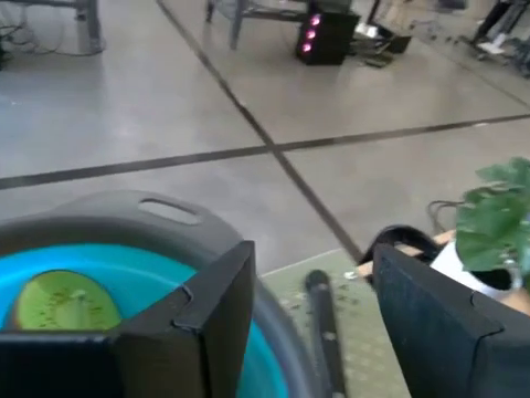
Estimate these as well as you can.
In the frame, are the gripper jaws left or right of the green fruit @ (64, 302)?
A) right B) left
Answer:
A
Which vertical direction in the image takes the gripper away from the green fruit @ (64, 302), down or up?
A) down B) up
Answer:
B
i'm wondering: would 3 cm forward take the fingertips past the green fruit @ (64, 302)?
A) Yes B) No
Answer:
B
